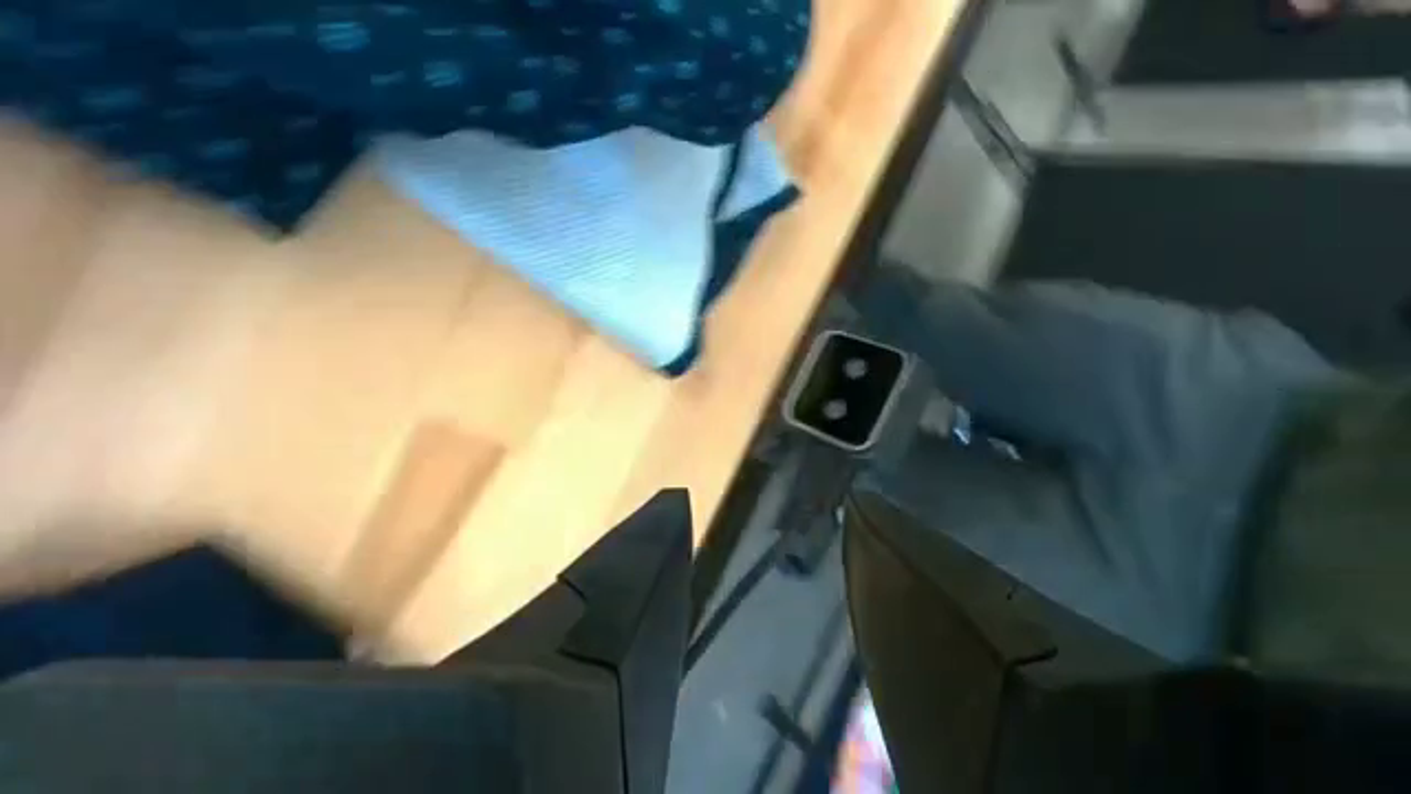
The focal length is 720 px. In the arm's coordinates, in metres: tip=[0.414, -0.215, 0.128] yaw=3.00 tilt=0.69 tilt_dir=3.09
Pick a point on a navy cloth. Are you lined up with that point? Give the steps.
Navy cloth: pixel (232, 91)
Going straight down, the gripper lands at: (453, 366)
Error right in the image ≈ -0.046 m
Error up in the image ≈ 0.071 m
Image right, in the arm's axes = (cos(yaw), sin(yaw)) = (cos(3.00), sin(3.00)) = (-0.990, 0.141)
Image up, in the arm's axes = (-sin(yaw), cos(yaw)) = (-0.141, -0.990)
Move = error right × image right + error up × image up = -0.046 × (-0.990, 0.141) + 0.071 × (-0.141, -0.990) = (0.036, -0.077) m
Target = tip + move = (0.414, -0.215) + (0.036, -0.077) = (0.450, -0.292) m
Distance to move = √(0.036² + (-0.077)²) = 0.085 m
Lined up (within 0.02 m)? 0.085 ≥ 0.02, so no
